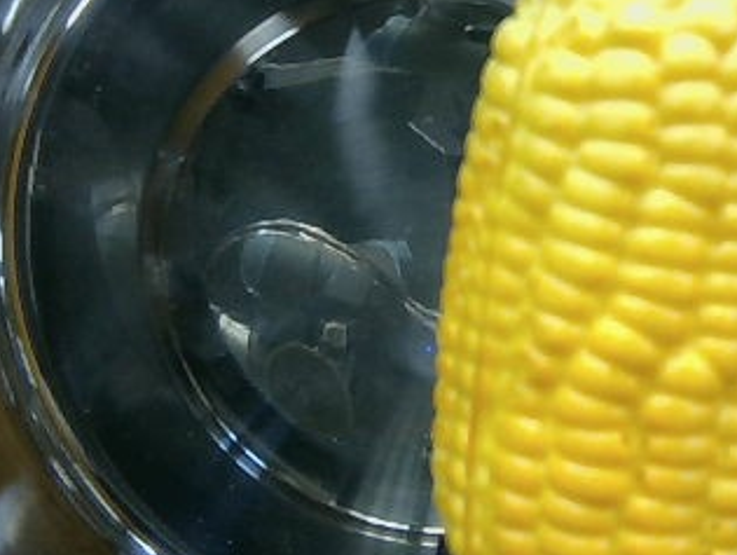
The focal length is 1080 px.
[request] Which one is more in the foreground, the spot at pixel x=501, y=528 or the spot at pixel x=12, y=1?
[reply] The spot at pixel x=501, y=528.
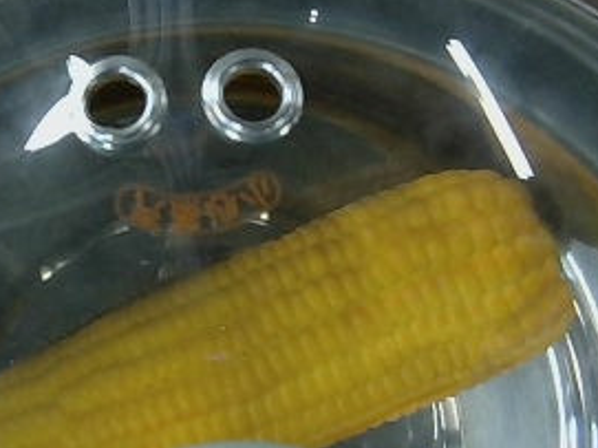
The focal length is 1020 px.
[request] Which one is more in the foreground, the spot at pixel x=107, y=102 or the spot at pixel x=301, y=201?
[reply] The spot at pixel x=107, y=102.
